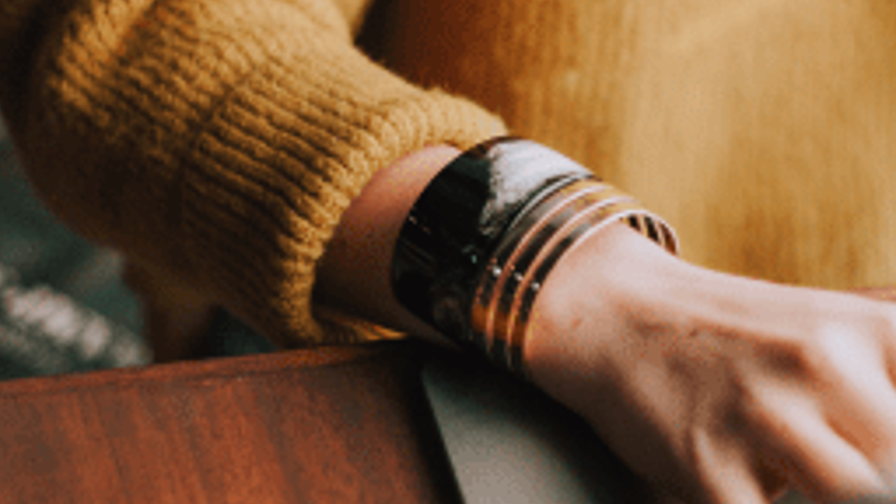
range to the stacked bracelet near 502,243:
0.627 m
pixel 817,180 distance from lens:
0.924 m
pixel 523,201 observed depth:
0.639 m
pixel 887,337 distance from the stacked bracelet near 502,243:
0.130 m
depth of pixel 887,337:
0.585 m
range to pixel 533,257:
0.624 m
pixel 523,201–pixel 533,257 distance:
0.025 m
